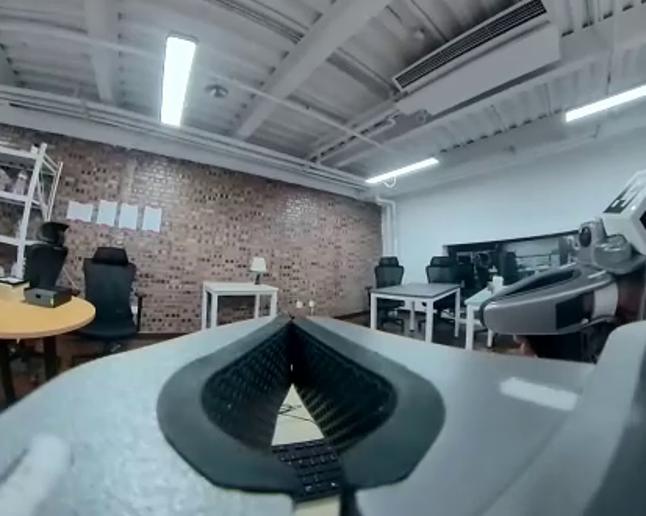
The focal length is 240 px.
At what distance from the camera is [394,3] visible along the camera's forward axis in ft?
3.566

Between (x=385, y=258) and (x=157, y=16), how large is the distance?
4.432 m

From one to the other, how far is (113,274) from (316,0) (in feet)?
9.603

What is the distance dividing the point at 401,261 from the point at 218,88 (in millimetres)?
4422

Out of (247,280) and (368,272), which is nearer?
(247,280)

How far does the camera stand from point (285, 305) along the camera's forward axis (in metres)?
3.644

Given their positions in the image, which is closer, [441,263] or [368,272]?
[441,263]

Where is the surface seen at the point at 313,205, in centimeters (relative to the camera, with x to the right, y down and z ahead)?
(-15.0, -89.0, 395.2)

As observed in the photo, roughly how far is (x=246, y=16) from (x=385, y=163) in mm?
3448

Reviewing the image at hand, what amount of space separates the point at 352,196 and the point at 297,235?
147.6cm

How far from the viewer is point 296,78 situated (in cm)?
162.7

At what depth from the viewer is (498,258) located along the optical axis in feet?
11.601

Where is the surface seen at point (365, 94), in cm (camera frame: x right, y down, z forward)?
(52.7, -176.8, 219.7)

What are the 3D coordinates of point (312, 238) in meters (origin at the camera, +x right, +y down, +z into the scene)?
(-0.178, -0.322, 3.931)

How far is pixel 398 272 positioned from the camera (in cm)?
404.8

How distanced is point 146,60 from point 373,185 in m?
4.099

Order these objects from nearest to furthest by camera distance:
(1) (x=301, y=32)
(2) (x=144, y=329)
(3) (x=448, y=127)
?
1. (1) (x=301, y=32)
2. (2) (x=144, y=329)
3. (3) (x=448, y=127)

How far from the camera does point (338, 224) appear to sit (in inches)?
170.41

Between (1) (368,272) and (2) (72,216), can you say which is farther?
(1) (368,272)

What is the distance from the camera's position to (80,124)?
5.163ft

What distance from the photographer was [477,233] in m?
3.699

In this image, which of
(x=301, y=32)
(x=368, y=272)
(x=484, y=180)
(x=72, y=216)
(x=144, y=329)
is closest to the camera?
(x=301, y=32)

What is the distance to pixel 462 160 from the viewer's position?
11.200 ft
